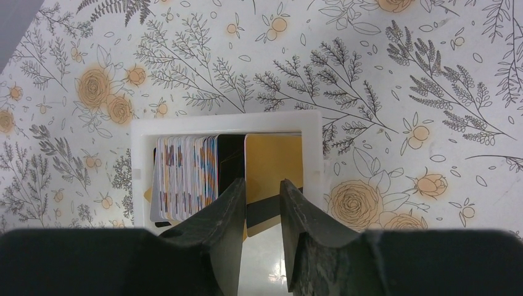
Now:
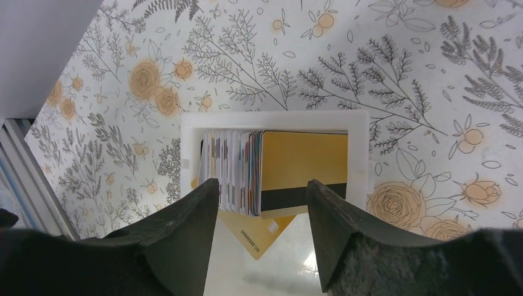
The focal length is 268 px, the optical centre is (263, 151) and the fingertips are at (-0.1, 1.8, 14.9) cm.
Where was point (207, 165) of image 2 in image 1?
[161, 174]
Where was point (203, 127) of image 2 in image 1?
[155, 134]
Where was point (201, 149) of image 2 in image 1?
[154, 157]
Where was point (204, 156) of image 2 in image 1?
[157, 164]
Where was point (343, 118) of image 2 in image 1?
[295, 119]
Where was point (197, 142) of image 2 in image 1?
[149, 150]
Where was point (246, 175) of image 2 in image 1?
[202, 182]
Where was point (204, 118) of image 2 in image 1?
[155, 124]
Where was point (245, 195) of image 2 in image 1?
[203, 203]
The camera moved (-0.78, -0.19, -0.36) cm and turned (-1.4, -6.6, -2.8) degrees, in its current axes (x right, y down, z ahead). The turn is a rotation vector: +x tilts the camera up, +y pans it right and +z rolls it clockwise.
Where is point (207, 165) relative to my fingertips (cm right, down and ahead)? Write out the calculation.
In image 1: (161, 174)
Lens distortion: small
Without the rotation = (161, 174) rotated by (1.4, 6.6, 2.8) degrees = (194, 163)
Disparity in x = 194 − 207 = -13 px
Pixels from centre = 194 − 263 = -69 px
Depth = (focal length × move right − pixels from centre × move ahead) ÷ disparity = (268 × (-0.78) − (-69) × (-0.36)) ÷ (-13) = (-209.04 − 24.84) ÷ (-13) = -233.88 ÷ (-13) = 18.0 cm
Right of the camera = (x − centre x) × depth ÷ focal length = (207 − 263) × 18.0 ÷ 268 = -3.8 cm
Down from the camera = (y − centre y) × depth ÷ focal length = (165 − 151) × 18.0 ÷ 268 = 0.9 cm
Offset = (right, down, depth) − fingertips = (-3.8, 0.9, 18.0) − (-0.1, 1.8, 14.9) = (-3.7, -0.9, 3.1) cm
Is that point where the fingertips would close? no
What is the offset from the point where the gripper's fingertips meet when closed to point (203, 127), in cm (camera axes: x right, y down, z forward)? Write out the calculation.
In image 1: (155, 134)
Lens distortion: small
Without the rotation = (155, 134) rotated by (1.4, 6.6, 2.8) degrees = (190, 124)
Disparity in x = 190 − 203 = -13 px
Pixels from centre = 190 − 263 = -73 px
Depth = (focal length × move right − pixels from centre × move ahead) ÷ disparity = (268 × (-0.78) − (-73) × (-0.36)) ÷ (-13) = (-209.04 − 26.28) ÷ (-13) = -235.32 ÷ (-13) = 18.1 cm
Right of the camera = (x − centre x) × depth ÷ focal length = (203 − 263) × 18.1 ÷ 268 = -4.1 cm
Down from the camera = (y − centre y) × depth ÷ focal length = (127 − 151) × 18.1 ÷ 268 = -1.6 cm
Offset = (right, down, depth) − fingertips = (-4.1, -1.6, 18.1) − (-0.1, 1.8, 14.9) = (-4.0, -3.4, 3.2) cm
Is that point where the fingertips would close? no
